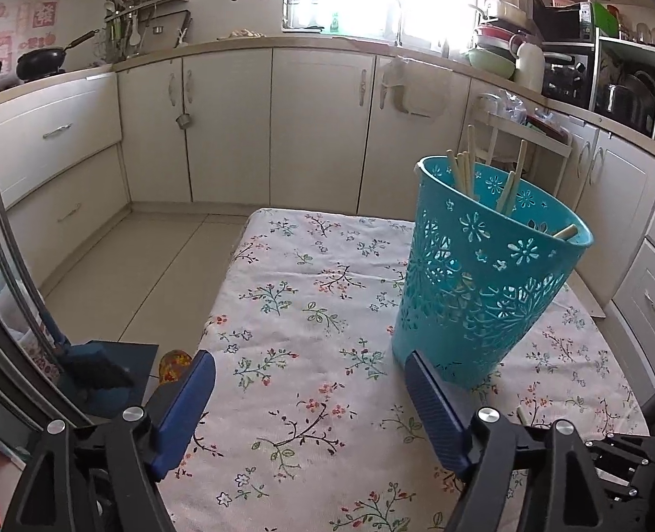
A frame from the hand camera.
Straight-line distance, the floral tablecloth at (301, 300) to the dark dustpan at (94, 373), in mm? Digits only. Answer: 471
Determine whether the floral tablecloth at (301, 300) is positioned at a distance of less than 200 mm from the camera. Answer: no
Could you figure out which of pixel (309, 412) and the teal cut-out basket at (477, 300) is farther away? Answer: pixel (309, 412)
